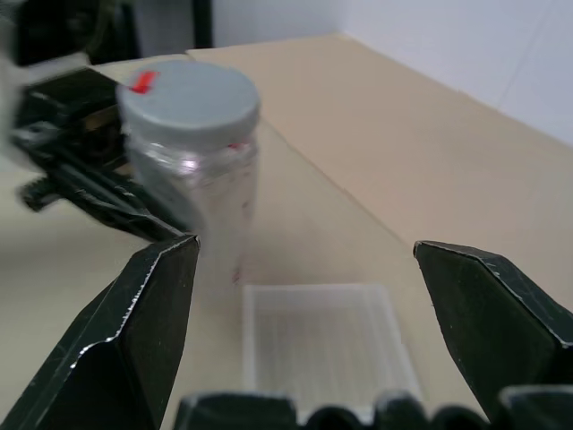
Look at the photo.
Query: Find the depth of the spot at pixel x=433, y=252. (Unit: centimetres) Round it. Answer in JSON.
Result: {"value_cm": 9}
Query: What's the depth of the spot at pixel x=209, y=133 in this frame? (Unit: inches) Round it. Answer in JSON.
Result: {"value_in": 5}
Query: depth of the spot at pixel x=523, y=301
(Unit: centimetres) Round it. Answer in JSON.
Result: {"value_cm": 6}
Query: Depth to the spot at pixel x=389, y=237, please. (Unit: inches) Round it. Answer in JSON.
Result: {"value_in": 13}
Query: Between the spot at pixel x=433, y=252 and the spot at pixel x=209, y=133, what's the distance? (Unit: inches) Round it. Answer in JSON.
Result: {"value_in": 3}
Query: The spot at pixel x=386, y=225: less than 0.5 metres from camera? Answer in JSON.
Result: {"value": true}
